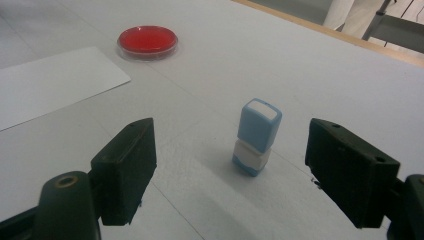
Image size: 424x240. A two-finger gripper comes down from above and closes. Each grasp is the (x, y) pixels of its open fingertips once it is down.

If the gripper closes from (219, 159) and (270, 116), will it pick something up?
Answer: Yes

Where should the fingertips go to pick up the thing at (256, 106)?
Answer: [[226, 123], [286, 157]]

